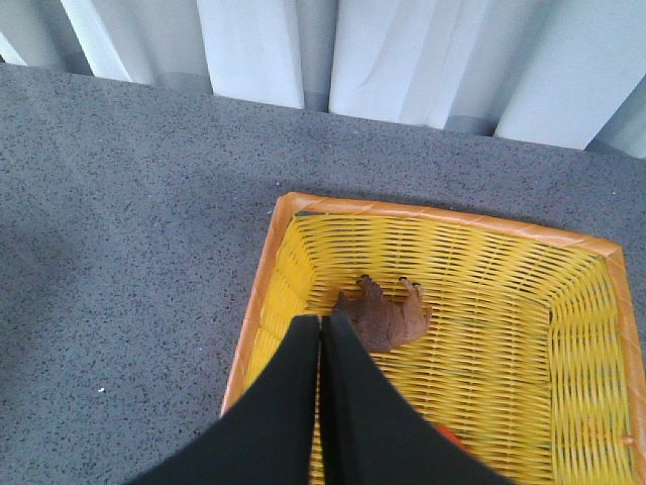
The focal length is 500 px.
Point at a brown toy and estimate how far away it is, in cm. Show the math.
Location: (387, 325)
Opposite edges: (361, 276), (408, 342)
Apparent span = sqrt((408 - 361)**2 + (342 - 276)**2) = 81 px
Actual span ~ 6.5 cm
Distance = focal length * actual span / apparent span = 500 * 6.5 / 81 = 40.1 cm
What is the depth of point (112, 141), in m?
0.511
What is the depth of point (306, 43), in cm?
48.1
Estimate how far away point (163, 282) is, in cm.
44.4
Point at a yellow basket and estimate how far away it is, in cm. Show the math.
Location: (526, 363)
Opposite edges: (438, 422), (480, 216)
Apparent span = sqrt((480 - 438)**2 + (422 - 216)**2) = 210 px
Actual span ~ 16.7 cm
Distance = focal length * actual span / apparent span = 500 * 16.7 / 210 = 39.8 cm
